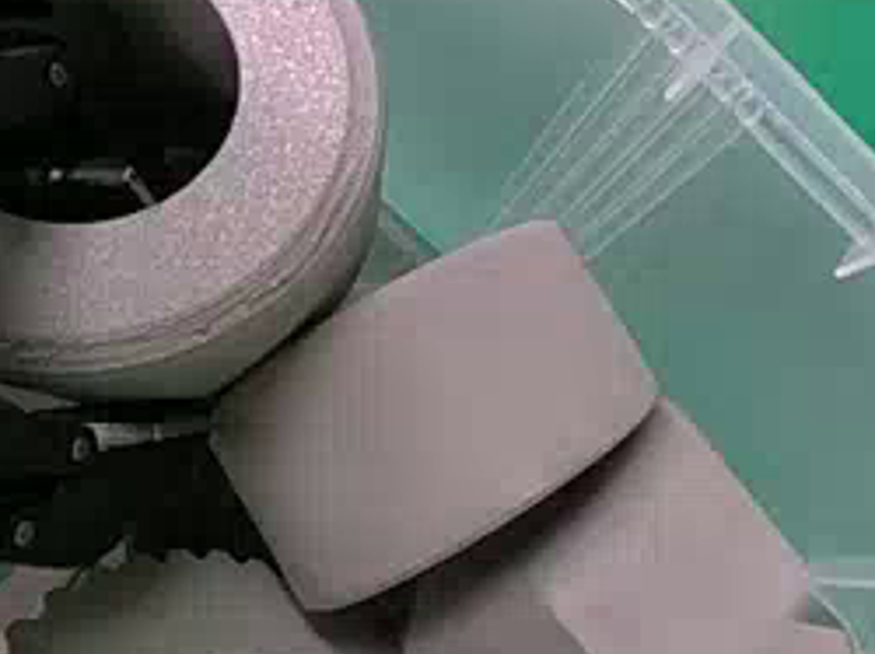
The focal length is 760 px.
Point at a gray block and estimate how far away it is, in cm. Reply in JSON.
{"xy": [449, 400], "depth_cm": 14.5}
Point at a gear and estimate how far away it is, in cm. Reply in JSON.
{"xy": [176, 648], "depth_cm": 14.4}
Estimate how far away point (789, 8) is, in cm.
36.6
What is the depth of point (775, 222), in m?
0.152
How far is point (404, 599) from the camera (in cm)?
18.1
